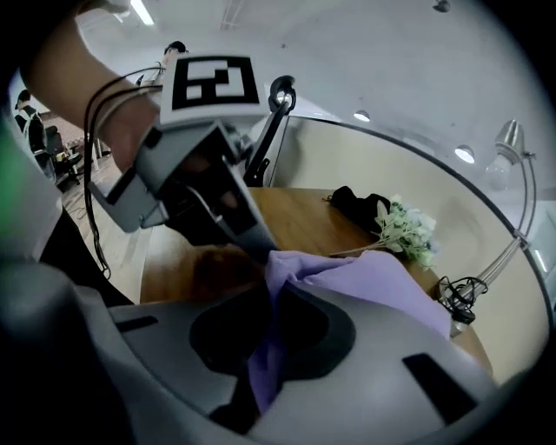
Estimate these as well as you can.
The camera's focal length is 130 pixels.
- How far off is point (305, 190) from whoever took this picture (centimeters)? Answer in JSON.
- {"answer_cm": 41.0}
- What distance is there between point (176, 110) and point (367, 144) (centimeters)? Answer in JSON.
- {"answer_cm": 56.9}
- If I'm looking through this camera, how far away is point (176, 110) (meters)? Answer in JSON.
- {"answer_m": 0.062}
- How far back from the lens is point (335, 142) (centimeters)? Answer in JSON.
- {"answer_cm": 52.2}
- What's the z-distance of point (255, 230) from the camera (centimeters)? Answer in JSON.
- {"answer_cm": 11.4}
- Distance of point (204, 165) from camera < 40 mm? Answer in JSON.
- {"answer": false}
